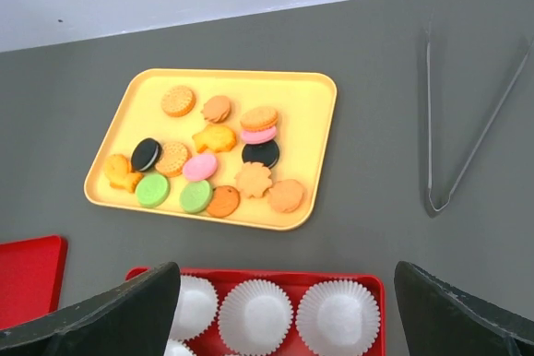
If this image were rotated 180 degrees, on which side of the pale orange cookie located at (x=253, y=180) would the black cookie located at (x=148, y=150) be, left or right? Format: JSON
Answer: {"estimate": "right"}
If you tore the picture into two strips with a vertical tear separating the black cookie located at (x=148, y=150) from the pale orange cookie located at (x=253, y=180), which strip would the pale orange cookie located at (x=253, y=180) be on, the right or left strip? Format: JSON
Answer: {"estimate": "right"}
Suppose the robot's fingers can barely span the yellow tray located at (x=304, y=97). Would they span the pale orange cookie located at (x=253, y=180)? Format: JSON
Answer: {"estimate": "yes"}
